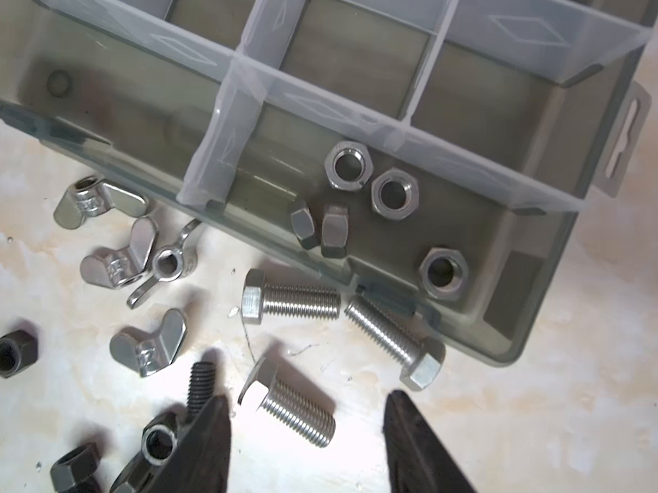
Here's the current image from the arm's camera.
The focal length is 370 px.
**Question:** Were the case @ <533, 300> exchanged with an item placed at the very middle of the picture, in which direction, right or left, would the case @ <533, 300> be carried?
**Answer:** left

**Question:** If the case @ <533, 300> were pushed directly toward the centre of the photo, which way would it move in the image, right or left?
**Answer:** left

